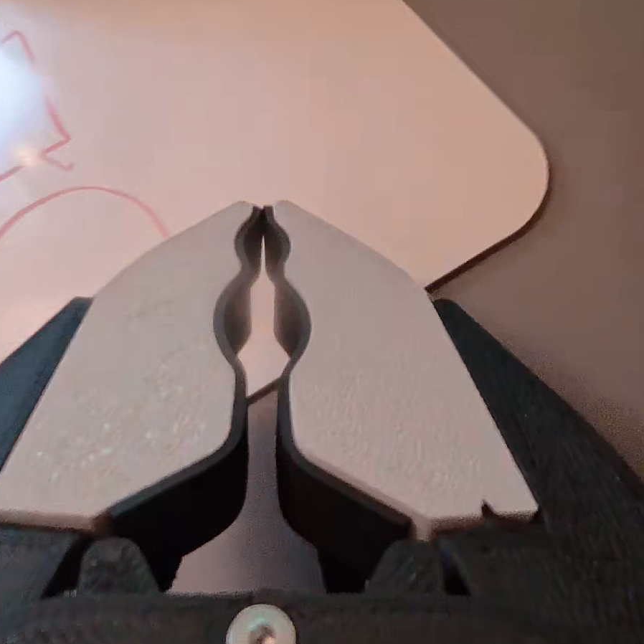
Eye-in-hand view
Estimate the distance from the camera to the surface at 254,356. Tell me briefly. About 16.1 centimetres.
Who is nearer to the camera, the surface at 241,107 or the surface at 262,519? Answer in a sentence. The surface at 262,519 is the nearer one.
Compute the norm of the vector from the surface at 280,176 to the surface at 241,107. Tell me briefly. Approximately 3.1 centimetres.
For this image, determine the depth of the surface at 264,549. Tell me briefly. Depth: 15.0 centimetres.
